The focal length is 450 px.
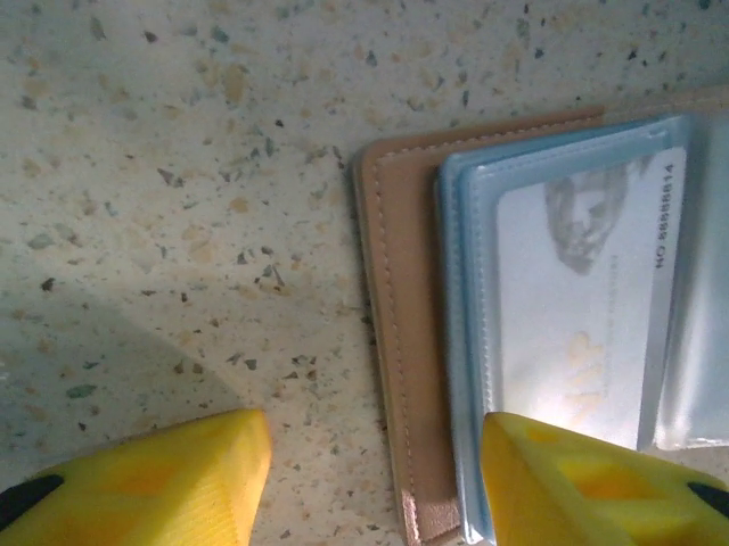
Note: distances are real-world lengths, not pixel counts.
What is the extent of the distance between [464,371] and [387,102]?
57 mm

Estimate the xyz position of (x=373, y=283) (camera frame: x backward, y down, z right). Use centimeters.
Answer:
(-9.0, 0.2, 0.2)

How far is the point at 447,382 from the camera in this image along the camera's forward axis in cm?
9.8

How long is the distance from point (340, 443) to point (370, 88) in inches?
2.97

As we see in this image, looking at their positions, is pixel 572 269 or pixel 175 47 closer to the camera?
pixel 175 47

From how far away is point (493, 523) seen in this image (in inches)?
3.32

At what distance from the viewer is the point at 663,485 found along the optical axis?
62mm

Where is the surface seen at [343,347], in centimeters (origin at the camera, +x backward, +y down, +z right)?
(-9.4, 1.6, -0.4)

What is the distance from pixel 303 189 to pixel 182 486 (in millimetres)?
51

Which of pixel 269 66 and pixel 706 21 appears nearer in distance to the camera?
pixel 269 66

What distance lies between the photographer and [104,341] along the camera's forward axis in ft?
0.251

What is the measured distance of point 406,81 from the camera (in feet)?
0.269

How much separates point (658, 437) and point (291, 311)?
0.119 metres

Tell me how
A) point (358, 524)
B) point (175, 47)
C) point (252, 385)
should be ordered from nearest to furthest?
point (175, 47), point (252, 385), point (358, 524)

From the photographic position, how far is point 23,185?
2.60 inches

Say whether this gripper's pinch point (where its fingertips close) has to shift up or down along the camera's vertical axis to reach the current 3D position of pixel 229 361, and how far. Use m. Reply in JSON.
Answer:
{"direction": "up", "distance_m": 0.017}

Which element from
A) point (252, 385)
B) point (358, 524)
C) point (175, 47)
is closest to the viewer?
point (175, 47)

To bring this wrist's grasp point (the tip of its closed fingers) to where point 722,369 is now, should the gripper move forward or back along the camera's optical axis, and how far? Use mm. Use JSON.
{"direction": "forward", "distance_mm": 36}

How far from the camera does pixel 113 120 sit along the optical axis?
68mm

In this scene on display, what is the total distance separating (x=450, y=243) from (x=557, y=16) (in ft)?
0.171

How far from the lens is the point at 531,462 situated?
6.8 centimetres

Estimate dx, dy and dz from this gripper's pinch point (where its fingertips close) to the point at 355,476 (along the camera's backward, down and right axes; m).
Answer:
(-0.012, 0.014, -0.003)

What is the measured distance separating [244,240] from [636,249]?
8.7 cm

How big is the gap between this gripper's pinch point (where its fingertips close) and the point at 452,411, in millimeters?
19

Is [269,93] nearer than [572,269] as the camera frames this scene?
Yes

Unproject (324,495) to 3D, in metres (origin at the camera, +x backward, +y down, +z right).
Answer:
(-0.103, 0.052, -0.009)

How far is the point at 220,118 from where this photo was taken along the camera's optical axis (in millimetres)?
73
